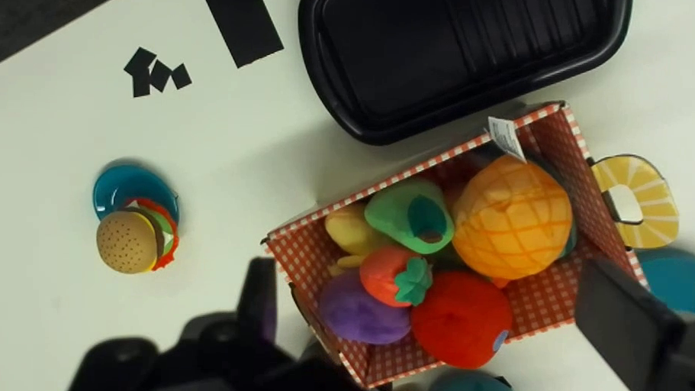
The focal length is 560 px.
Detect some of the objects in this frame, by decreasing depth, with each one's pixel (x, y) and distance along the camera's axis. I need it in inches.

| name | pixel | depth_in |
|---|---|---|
| blue plastic bowl | [117, 185] | 23.7 |
| black tape strip | [141, 81] | 21.9 |
| black tape strip | [160, 74] | 21.7 |
| black tape strip | [143, 59] | 21.5 |
| black tape strip | [180, 76] | 21.5 |
| red checkered box | [304, 251] | 20.5 |
| yellow plush toy | [348, 227] | 19.8 |
| purple plush toy | [350, 311] | 18.5 |
| red plush toy | [463, 319] | 17.2 |
| red plush toy | [395, 276] | 17.0 |
| green plush toy | [413, 213] | 16.8 |
| yellow plush toy | [512, 219] | 15.5 |

